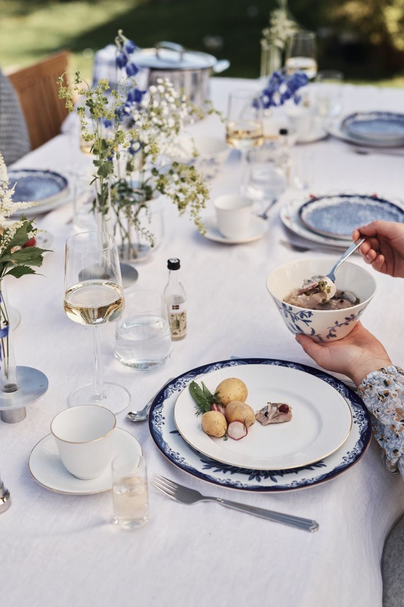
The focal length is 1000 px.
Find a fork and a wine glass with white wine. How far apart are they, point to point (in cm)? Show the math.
Fork: pixel (197, 497), depth: about 116.9 cm
Wine glass with white wine: pixel (94, 307), depth: about 127.9 cm
Offset across the image: about 25.8 cm
Depth offset = 127.9 - 116.9 = 11.0 cm
Total distance = sqrt(offset across the image^2 + depth offset^2) = sqrt(25.8^2 + 11.0^2) = 28.0 cm
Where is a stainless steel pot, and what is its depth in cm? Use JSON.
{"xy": [180, 69], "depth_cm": 228.7}
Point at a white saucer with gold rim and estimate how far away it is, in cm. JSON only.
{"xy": [63, 479], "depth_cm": 118.3}
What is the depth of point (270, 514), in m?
1.15
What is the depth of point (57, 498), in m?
1.18
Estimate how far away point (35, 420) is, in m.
1.30
